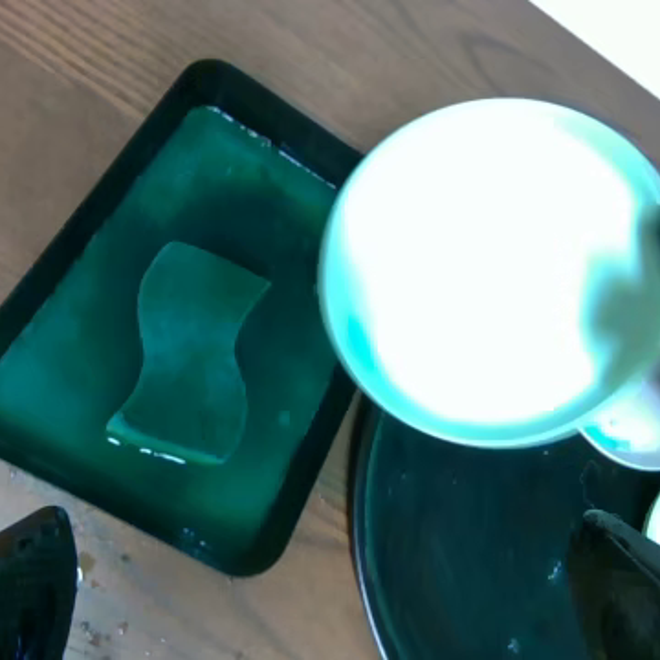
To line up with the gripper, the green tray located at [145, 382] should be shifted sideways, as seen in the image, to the right.
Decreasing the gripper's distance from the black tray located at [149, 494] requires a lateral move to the left.
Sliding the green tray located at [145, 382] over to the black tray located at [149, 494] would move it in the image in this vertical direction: down.
